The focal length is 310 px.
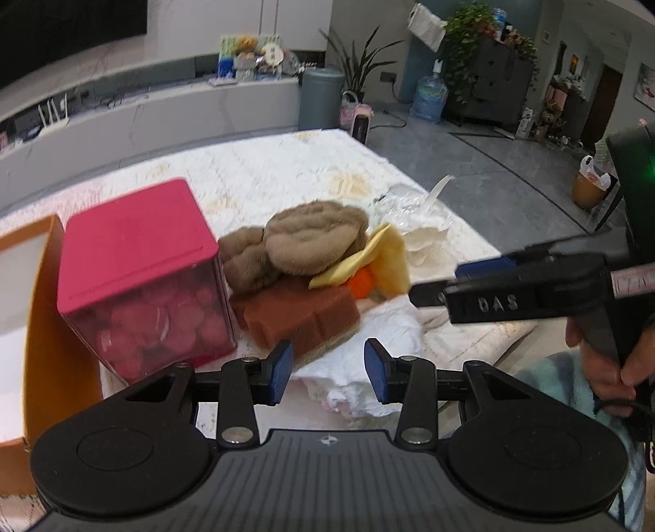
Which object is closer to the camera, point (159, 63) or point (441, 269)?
point (441, 269)

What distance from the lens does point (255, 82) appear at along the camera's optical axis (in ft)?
4.869

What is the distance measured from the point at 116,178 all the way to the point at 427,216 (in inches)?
21.30

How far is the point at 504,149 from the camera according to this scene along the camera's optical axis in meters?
2.140

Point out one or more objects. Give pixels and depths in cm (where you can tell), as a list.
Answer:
- orange knitted ball [362, 283]: 28.5 cm
- brown plush [315, 240]: 23.1 cm
- yellow cloth [381, 256]
- open orange box [45, 327]
- brown sponge block [303, 315]: 20.4 cm

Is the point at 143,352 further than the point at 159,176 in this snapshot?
No

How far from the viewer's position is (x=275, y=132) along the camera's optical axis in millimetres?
1656

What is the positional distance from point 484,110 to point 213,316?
121.04 inches

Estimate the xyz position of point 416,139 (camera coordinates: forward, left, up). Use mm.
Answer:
(1858, -600, 919)

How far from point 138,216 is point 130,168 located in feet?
1.317

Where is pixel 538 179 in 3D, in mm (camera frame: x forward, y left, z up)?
(1840, -1610, 735)

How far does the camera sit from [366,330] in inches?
8.91

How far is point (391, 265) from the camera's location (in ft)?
0.886

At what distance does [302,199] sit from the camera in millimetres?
450

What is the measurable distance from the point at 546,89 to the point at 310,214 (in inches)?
162.38

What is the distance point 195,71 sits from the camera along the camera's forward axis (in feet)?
4.709

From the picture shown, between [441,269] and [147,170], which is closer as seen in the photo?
[441,269]

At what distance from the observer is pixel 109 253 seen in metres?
0.172
